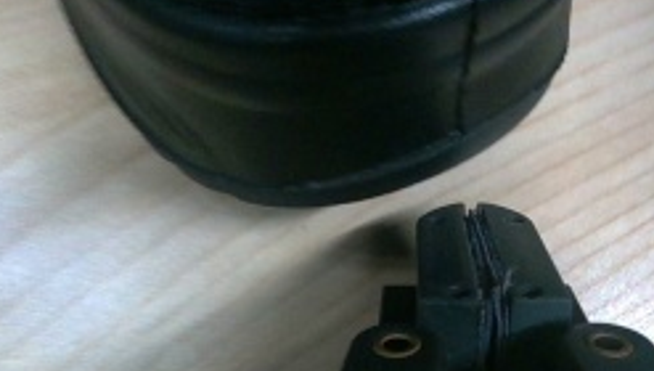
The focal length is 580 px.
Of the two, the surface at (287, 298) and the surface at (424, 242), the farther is the surface at (287, 298).
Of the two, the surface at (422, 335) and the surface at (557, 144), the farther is the surface at (557, 144).
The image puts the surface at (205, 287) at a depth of 4.4 inches.
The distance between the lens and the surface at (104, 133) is 4.8 inches.
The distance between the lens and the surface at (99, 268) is 4.5 inches.
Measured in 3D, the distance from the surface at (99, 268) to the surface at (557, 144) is 3.8 inches.
